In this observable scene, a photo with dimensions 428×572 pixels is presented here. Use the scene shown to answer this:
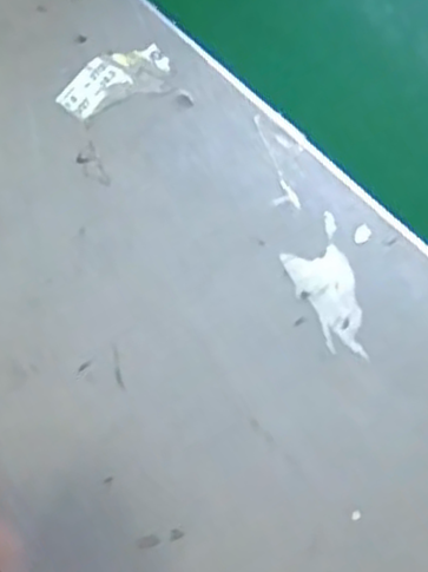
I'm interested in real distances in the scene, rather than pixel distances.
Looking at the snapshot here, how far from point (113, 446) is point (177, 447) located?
2.2 centimetres

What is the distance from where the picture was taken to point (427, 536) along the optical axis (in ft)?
1.018

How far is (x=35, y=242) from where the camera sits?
31.2 cm

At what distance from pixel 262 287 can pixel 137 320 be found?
49 mm

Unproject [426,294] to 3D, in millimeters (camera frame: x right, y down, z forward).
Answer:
(79, 2, 331)

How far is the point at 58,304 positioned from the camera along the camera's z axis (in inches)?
12.09

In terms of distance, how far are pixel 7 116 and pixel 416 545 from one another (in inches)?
8.53

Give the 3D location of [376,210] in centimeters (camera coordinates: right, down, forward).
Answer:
(6.3, -3.0, 34.1)

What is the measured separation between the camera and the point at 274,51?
1.241 ft

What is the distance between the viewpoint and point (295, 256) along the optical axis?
12.85 inches

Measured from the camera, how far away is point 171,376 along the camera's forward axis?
30.7 cm

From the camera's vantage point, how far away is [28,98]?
0.326 m

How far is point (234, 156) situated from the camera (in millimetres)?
331

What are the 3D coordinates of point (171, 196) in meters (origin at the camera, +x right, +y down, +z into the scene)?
(-0.017, -0.035, 0.324)

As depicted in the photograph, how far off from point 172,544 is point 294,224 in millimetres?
124

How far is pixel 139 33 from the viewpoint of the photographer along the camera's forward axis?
339 mm

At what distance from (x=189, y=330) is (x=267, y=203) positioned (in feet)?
0.191

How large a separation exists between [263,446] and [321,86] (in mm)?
164
